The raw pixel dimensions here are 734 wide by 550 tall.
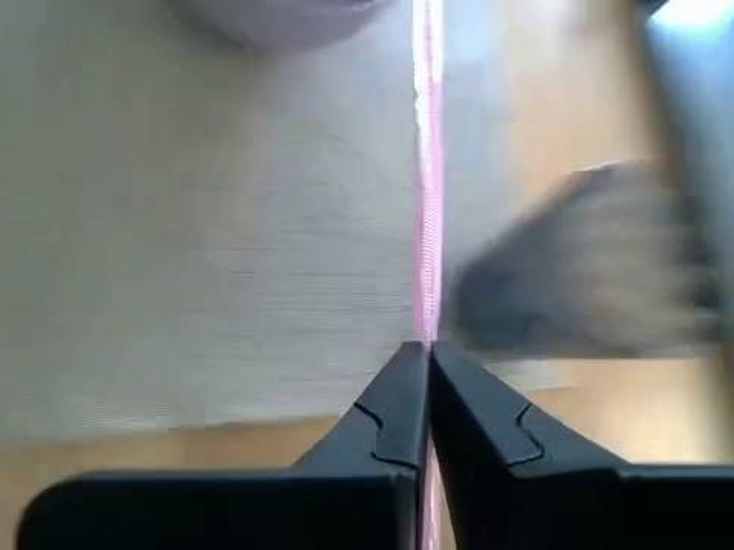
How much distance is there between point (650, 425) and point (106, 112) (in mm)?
400

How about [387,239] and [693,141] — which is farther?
[693,141]

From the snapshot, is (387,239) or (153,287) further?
(387,239)

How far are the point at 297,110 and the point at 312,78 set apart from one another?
27 mm

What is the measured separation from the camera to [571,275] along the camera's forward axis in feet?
0.61

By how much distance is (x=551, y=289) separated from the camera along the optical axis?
0.640 ft

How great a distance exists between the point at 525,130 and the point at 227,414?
293 mm

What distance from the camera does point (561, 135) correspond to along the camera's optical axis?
393 mm

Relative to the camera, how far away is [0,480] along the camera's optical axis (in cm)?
20.2

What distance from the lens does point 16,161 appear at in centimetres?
23.2

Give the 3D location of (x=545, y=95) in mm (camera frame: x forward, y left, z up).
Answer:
(398, -145, 146)

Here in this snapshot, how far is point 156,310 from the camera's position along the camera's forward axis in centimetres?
23.9

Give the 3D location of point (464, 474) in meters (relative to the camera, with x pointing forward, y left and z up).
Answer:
(0.077, -0.015, -0.031)

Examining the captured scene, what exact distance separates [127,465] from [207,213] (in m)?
0.12

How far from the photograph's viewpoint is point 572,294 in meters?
0.18

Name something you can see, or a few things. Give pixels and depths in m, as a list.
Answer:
- thin pink utensil (425, 182): 0.322 m

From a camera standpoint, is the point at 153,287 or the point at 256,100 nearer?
the point at 153,287

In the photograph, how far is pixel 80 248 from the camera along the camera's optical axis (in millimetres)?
233
